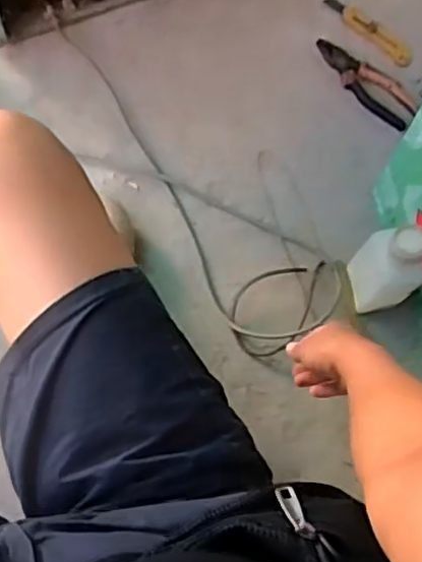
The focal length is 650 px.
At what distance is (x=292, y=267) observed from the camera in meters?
1.00

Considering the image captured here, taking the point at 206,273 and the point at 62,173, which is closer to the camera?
the point at 62,173

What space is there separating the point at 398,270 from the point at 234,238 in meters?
0.26

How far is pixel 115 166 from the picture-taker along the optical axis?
1033 millimetres

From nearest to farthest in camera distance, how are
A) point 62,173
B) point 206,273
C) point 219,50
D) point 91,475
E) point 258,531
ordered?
1. point 258,531
2. point 91,475
3. point 62,173
4. point 206,273
5. point 219,50

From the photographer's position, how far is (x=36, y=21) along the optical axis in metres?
1.09

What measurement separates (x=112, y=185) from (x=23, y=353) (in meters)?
0.57

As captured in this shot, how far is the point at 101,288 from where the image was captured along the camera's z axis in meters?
0.48

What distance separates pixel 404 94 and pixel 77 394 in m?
0.83

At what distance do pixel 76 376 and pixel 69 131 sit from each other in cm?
66.1

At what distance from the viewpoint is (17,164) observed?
1.614ft

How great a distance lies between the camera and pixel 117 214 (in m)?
0.98

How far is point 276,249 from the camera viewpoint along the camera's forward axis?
39.90 inches

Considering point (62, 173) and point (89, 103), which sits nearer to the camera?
point (62, 173)

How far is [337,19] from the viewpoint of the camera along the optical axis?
1.13 metres

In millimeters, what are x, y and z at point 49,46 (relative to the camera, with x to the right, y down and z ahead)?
(-262, -363, 1097)

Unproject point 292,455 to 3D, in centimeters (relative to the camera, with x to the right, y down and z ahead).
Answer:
(11.4, 24.8, 90.0)

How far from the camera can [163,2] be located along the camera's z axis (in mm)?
1130

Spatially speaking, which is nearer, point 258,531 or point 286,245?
point 258,531

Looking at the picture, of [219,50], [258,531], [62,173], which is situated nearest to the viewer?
[258,531]

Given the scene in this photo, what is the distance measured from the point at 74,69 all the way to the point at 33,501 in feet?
2.53

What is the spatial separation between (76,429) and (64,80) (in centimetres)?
75.2

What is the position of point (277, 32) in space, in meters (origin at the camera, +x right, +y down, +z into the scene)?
(0.096, -0.377, 1.124)
